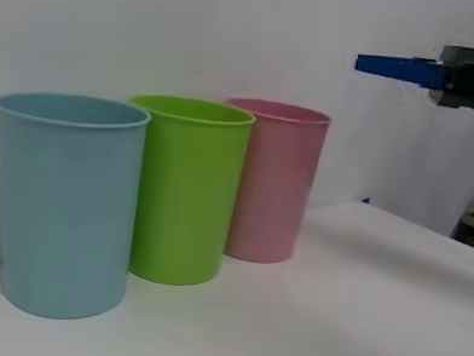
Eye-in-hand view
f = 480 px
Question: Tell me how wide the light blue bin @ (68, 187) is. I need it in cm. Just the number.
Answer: 14

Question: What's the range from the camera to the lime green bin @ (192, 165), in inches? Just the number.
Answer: 21

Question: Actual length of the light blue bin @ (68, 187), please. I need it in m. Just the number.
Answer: 0.25

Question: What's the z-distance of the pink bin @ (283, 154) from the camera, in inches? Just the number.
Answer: 25

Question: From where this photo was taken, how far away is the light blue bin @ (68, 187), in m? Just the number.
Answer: 0.45

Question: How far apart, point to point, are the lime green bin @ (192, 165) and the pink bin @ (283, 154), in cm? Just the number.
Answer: 15

